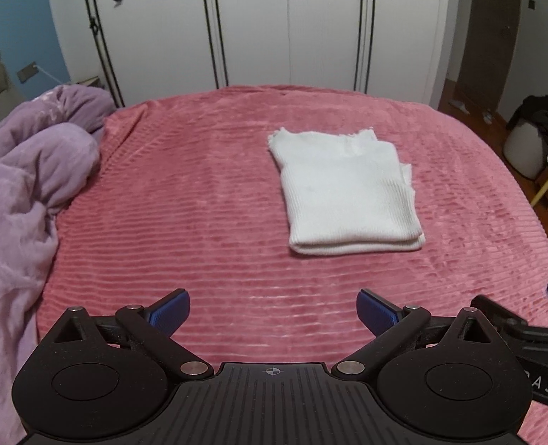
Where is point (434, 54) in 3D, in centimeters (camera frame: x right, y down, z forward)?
(87.4, -92.3, 103.7)

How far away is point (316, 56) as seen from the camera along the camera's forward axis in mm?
1209

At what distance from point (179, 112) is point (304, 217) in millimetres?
541

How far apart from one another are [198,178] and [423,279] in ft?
1.333

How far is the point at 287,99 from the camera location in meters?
0.679

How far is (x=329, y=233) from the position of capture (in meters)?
0.330

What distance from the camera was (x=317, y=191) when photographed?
0.364 m

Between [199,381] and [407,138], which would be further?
[407,138]

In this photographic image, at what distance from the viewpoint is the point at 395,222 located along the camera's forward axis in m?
0.334

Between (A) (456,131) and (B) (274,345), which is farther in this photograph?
(A) (456,131)

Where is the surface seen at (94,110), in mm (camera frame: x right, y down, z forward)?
(-577, -365, 660)

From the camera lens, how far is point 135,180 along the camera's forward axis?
496mm

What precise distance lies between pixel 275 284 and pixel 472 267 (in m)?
0.294

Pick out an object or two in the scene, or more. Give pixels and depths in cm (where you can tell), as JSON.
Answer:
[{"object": "pink ribbed bedspread", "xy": [200, 212], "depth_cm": 41.9}, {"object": "white knit garment", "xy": [346, 191], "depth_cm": 36.5}, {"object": "crumpled lilac duvet", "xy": [30, 191]}]

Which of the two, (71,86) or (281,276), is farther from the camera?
(71,86)

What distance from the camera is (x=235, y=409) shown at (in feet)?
0.154

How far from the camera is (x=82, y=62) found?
47.96 inches

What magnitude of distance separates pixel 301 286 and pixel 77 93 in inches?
34.18
